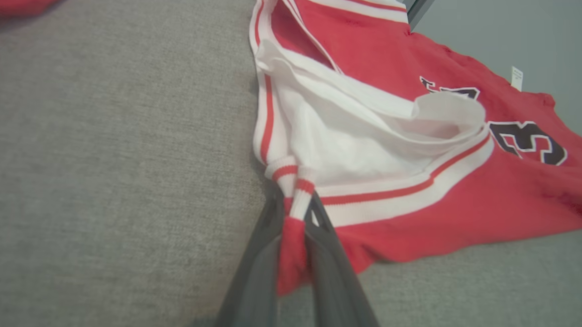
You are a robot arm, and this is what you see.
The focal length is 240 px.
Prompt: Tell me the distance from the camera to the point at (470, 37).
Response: 24.4 in.

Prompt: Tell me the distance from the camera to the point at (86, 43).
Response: 4.9 in.

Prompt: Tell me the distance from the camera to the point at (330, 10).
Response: 8.3 in.

